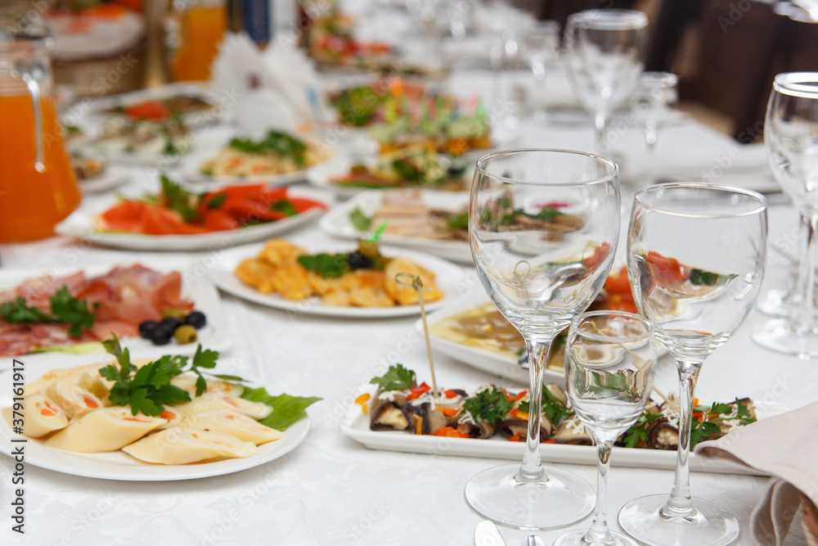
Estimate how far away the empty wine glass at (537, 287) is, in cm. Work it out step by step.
Edges: (547, 148), (539, 529)
Physical size ≈ 20.2 cm
Size in the image = √((547 − 539)² + (529 − 148)²) = 381 px
Focal length ≈ 1690 px
Depth = focal length × physical size / size in the image = 1690 × 20.2 / 381 = 89.6 cm
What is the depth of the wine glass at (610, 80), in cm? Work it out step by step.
Edges: (607, 8), (599, 151)
Physical size ≈ 12.6 cm
Size in the image = √((607 − 599)² + (151 − 8)²) = 143 px
Depth = focal length × physical size / size in the image = 1690 × 12.6 / 143 = 148.9 cm
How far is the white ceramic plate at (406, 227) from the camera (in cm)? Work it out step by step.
Edges: (319, 220), (466, 228)
Physical size ≈ 12.8 cm
Size in the image = √((466 − 319)² + (228 − 220)²) = 147 px
Depth = focal length × physical size / size in the image = 1690 × 12.8 / 147 = 147.2 cm
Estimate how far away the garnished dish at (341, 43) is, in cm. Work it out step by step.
Edges: (301, 46), (390, 46)
Physical size ≈ 18.4 cm
Size in the image = 390 − 301 = 89 px
Depth = focal length × physical size / size in the image = 1690 × 18.4 / 89 = 349.4 cm
